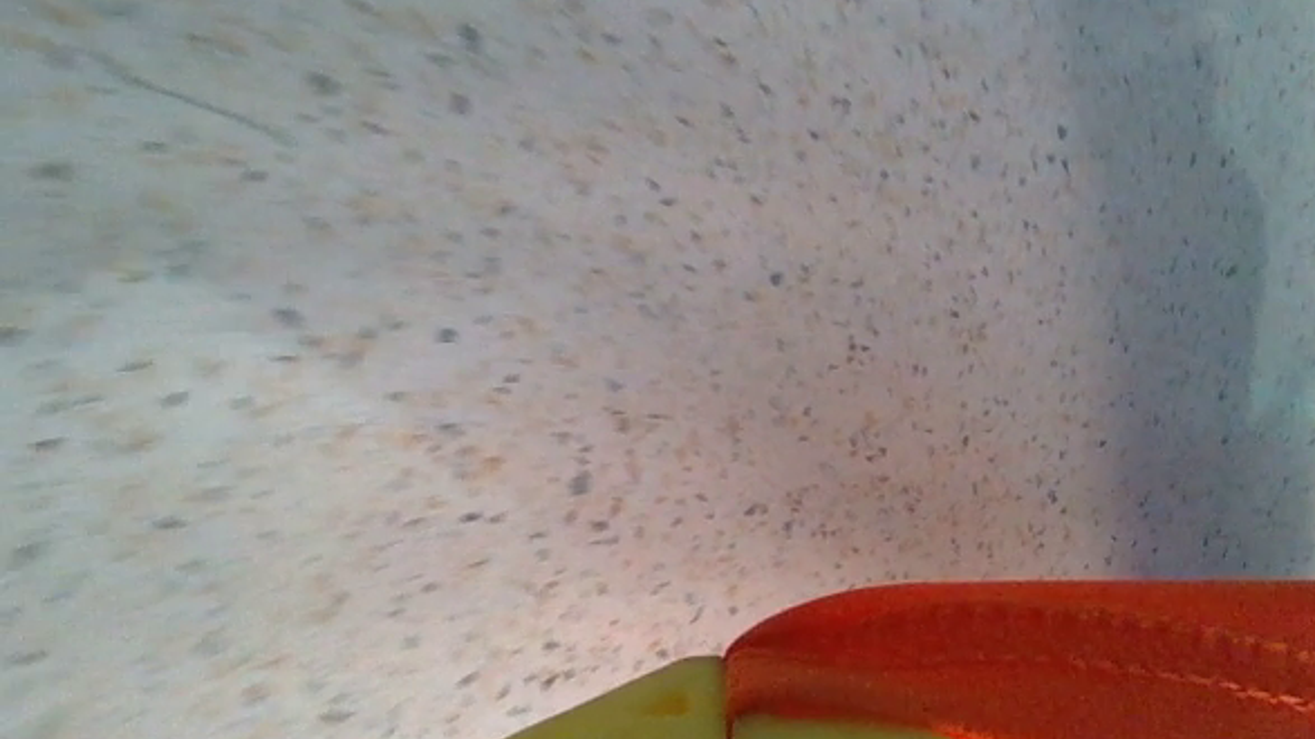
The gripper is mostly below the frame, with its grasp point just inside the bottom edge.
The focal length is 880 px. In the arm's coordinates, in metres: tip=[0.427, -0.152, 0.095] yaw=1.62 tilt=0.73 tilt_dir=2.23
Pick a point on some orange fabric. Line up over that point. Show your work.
Orange fabric: at (1237, 728)
Where the gripper would land: (467, 551)
Error right in the image ≈ 0.041 m
Error up in the image ≈ -0.001 m
Image right, in the arm's axes = (cos(yaw), sin(yaw)) = (cos(1.62), sin(1.62)) = (-0.049, 0.999)
Image up, in the arm's axes = (-sin(yaw), cos(yaw)) = (-0.999, -0.049)
Move = error right · image right + error up · image up = 0.041 · (-0.049, 0.999) + (-0.001) · (-0.999, -0.049) = (-0.001, 0.041) m
Goal = tip + move = (0.427, -0.152) + (-0.001, 0.041) = (0.426, -0.111) m
Length of the move = √((-0.001)² + 0.041²) = 0.041 m
Lined up before moving (within 0.02 m)? 0.041 ≥ 0.02, so no
